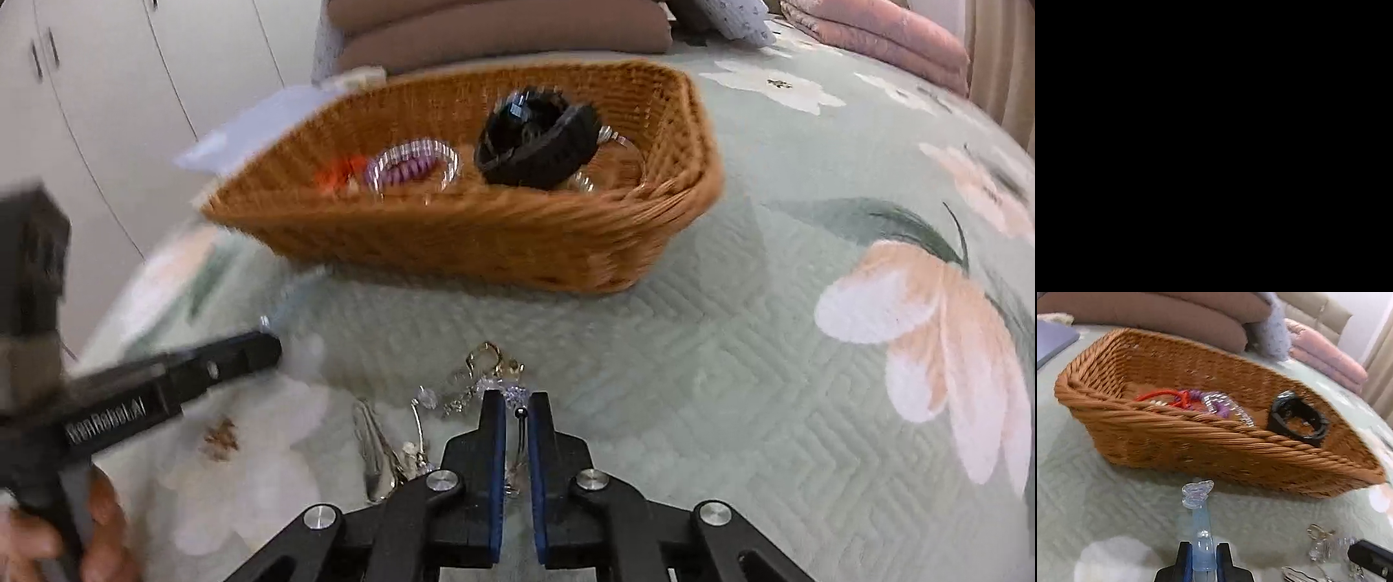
> How far back from the lens is the pale blue hair clip at (1201, 529)?
12.7 centimeters
> Find the depth of the wicker basket at (1211, 453).
14.0 centimeters
> How far is the surface at (1260, 520) from where the picture was taken?
16.5 centimeters
> How far is the surface at (1379, 370) from where the picture was taken?
176.8 centimeters
